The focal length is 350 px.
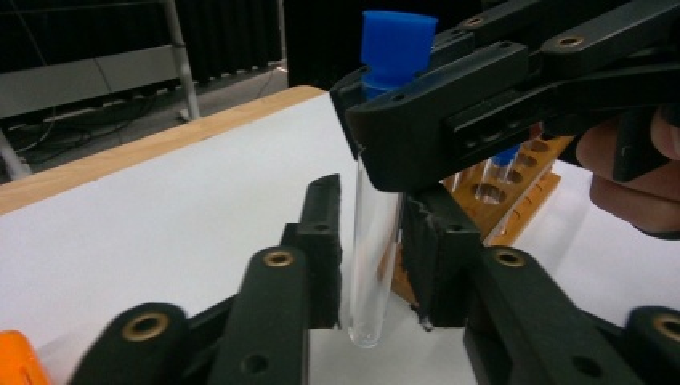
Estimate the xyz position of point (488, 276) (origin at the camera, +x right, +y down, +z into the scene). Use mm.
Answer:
(28, 16, 66)

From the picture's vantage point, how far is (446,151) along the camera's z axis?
0.083 m

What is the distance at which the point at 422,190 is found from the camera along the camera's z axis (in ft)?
0.272

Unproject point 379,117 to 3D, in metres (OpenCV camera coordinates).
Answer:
(0.008, -0.016, 0.076)

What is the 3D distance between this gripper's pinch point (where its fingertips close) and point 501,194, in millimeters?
148

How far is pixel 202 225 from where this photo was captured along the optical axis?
318 mm

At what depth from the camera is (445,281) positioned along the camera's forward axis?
2.94 inches

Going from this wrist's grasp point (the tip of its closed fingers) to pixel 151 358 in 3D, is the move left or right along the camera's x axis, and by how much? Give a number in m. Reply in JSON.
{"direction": "left", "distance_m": 0.037}

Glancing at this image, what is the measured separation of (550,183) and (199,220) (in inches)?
14.08

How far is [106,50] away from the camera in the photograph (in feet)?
5.597

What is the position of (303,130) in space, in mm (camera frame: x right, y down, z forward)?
(-49, -85, 473)

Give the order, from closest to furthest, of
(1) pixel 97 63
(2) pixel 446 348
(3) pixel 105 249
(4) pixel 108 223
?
1. (2) pixel 446 348
2. (3) pixel 105 249
3. (4) pixel 108 223
4. (1) pixel 97 63

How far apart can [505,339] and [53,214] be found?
1.299 ft

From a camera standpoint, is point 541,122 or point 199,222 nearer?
point 541,122

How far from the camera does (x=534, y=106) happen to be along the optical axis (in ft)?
0.262

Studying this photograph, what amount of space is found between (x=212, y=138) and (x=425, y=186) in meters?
0.411

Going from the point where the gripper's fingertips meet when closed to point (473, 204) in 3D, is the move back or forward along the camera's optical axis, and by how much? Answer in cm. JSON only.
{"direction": "forward", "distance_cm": 10.3}

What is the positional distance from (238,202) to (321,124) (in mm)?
197

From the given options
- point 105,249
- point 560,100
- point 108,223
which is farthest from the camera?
point 108,223

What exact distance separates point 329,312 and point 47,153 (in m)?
1.970

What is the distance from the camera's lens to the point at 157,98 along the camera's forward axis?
2.068 metres

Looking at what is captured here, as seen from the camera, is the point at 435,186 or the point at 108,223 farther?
the point at 108,223

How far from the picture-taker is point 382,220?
0.084 metres

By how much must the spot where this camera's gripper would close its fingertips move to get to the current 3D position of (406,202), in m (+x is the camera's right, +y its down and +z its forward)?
(0.007, -0.005, -0.028)

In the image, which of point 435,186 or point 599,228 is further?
point 599,228

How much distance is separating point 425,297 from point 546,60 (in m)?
0.060

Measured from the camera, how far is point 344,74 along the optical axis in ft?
4.293
